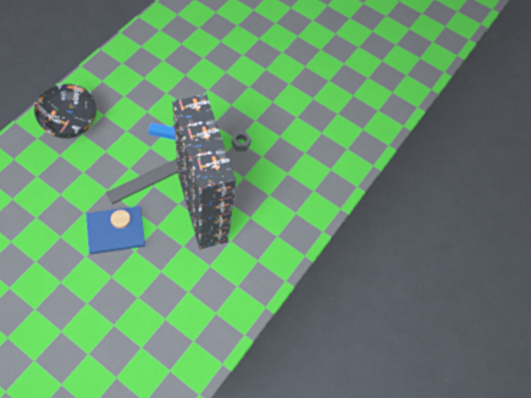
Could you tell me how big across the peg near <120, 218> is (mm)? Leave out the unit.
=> 31
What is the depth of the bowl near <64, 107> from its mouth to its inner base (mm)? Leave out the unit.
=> 42
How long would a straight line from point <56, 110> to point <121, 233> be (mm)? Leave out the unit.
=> 288
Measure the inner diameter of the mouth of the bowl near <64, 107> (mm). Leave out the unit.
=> 107
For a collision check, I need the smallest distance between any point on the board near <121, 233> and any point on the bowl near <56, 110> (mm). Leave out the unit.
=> 146
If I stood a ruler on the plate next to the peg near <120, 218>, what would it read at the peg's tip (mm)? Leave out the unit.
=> 7
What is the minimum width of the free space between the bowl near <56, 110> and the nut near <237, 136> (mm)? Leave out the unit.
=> 249
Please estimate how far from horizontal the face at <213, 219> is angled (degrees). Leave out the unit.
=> 90
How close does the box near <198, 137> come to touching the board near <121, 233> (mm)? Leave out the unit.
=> 78
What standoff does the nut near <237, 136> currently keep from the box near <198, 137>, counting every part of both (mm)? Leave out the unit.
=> 71
